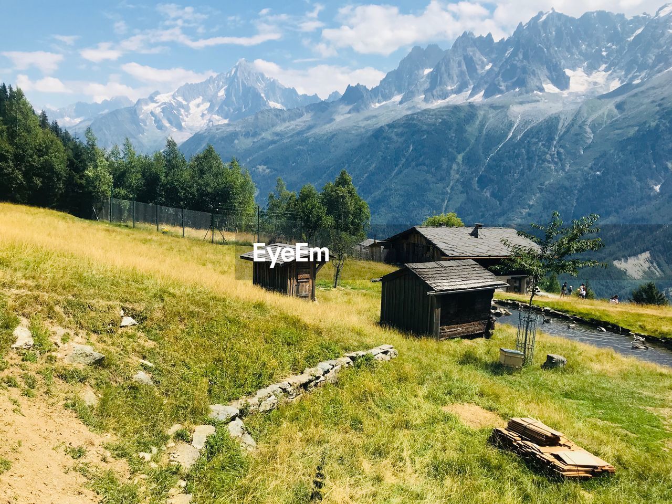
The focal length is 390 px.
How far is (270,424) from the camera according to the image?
9.41 meters

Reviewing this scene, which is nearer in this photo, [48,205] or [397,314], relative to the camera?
[397,314]

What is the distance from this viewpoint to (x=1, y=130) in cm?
4653

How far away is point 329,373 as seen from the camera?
12148mm

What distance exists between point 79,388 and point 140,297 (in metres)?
4.47

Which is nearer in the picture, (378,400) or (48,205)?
(378,400)

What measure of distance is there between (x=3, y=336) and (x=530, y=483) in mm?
11298

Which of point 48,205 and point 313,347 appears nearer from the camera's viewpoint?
point 313,347

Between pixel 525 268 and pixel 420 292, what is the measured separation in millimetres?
5198

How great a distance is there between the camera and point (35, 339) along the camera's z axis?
26.9ft

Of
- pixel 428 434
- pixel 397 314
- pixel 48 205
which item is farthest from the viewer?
pixel 48 205

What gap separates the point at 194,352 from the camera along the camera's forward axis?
1070 cm

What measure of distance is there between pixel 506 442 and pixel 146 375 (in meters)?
8.79

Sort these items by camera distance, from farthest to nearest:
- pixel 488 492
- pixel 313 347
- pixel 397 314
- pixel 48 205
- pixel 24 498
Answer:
pixel 48 205
pixel 397 314
pixel 313 347
pixel 488 492
pixel 24 498

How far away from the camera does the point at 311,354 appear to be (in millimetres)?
12859

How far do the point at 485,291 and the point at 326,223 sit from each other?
4461 centimetres

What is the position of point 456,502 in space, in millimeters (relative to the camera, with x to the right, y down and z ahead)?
(2279, 4732, 7305)

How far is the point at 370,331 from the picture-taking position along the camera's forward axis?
1748 cm

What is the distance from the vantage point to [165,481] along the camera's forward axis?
6668 mm

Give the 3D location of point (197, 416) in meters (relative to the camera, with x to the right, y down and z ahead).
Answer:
(-3.08, 3.66, 8.59)

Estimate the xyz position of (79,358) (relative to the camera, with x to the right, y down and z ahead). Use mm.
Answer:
(-5567, 2319, 8383)

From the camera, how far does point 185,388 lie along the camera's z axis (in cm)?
924

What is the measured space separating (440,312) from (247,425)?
13.6 metres
